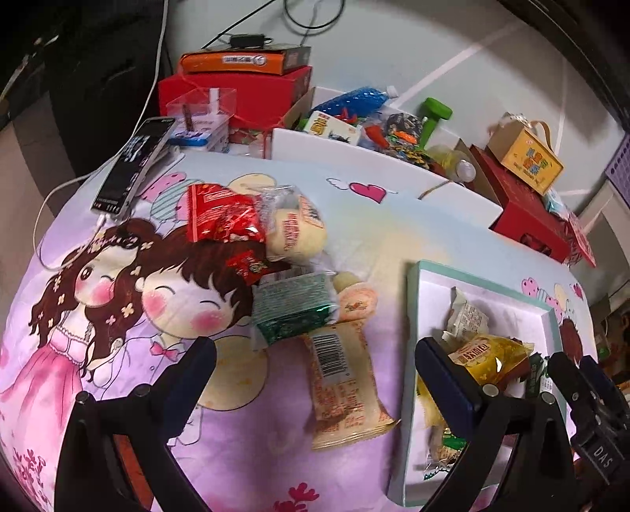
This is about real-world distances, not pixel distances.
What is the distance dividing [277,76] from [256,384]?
473mm

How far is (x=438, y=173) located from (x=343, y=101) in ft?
0.85

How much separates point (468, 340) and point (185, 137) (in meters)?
0.48

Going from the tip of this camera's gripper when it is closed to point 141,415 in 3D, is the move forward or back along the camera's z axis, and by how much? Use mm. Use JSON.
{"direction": "back", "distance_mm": 79}

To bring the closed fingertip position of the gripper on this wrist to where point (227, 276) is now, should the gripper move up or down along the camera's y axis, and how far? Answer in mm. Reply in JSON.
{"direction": "up", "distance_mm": 30}

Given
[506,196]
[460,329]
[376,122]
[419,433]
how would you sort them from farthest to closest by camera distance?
[376,122]
[506,196]
[460,329]
[419,433]

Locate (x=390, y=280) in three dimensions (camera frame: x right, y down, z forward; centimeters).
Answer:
(7.9, 0.9, 24.3)

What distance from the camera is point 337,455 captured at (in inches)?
5.80

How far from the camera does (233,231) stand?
0.742ft

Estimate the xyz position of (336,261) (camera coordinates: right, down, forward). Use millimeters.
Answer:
(22, -9, 243)

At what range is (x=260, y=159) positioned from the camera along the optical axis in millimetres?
316

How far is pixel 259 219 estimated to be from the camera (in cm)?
22.4

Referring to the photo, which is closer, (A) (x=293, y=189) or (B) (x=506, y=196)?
(A) (x=293, y=189)

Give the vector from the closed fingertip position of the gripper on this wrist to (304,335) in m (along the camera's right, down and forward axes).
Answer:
(-0.007, 0.014, 0.047)

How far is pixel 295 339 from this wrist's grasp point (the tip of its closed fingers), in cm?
6.8

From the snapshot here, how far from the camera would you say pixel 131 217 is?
0.23 m

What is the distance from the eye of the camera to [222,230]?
0.725ft

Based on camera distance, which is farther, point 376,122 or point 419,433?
point 376,122

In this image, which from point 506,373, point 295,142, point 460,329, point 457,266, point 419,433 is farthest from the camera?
point 295,142

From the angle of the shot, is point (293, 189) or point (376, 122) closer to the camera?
point (293, 189)

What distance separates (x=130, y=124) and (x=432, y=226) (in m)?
0.58

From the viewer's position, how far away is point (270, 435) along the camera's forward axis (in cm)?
14.9

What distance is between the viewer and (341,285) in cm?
19.6

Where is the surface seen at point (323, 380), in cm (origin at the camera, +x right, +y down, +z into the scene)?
(0.6, 7.5, 15.5)

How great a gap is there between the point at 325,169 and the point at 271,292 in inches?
8.92

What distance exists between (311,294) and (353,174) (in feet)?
0.79

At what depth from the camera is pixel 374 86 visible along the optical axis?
45.2 cm
